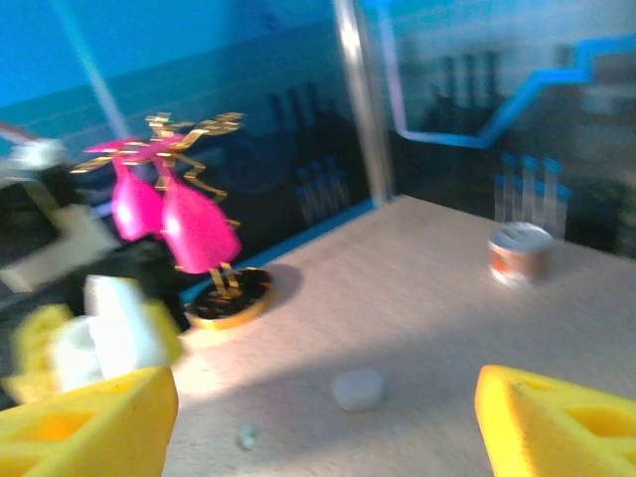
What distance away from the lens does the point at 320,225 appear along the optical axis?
92.9cm

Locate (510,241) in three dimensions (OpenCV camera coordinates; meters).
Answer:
(0.272, -0.001, 0.551)

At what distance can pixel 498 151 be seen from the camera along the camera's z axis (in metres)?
0.66

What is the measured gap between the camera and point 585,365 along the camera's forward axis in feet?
1.38

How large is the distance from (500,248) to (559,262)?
113 mm

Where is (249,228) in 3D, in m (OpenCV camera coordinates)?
(-0.150, -0.031, 0.840)

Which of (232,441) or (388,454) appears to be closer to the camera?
(388,454)

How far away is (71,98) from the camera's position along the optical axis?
619 millimetres

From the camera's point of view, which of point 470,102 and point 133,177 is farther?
point 470,102

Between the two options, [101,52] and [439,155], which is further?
[439,155]

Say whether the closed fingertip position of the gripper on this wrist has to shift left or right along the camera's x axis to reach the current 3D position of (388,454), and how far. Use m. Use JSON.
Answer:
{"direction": "right", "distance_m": 0.068}

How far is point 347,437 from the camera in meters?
0.41

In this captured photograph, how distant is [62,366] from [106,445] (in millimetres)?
111

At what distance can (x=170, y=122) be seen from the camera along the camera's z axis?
704mm

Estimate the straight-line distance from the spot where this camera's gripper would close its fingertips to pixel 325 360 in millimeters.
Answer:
447

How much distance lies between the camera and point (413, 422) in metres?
0.41

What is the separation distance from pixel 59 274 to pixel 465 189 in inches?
27.98

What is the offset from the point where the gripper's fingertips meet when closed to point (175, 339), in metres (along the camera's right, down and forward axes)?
(-0.072, 0.013, 0.098)

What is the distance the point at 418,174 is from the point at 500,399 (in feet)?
2.70

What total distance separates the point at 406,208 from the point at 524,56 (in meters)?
0.38

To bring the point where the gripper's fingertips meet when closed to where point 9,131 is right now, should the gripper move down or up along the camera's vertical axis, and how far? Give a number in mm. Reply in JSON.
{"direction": "up", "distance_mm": 102}

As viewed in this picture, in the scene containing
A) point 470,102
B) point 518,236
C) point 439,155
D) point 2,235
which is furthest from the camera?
point 439,155

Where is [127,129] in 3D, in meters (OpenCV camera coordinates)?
(-0.333, -0.196, 0.672)

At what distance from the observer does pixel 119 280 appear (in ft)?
0.54

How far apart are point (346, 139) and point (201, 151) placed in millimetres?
336

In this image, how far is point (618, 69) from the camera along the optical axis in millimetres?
470

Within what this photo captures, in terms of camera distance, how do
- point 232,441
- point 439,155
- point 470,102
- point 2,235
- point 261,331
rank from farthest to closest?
point 439,155
point 470,102
point 261,331
point 232,441
point 2,235
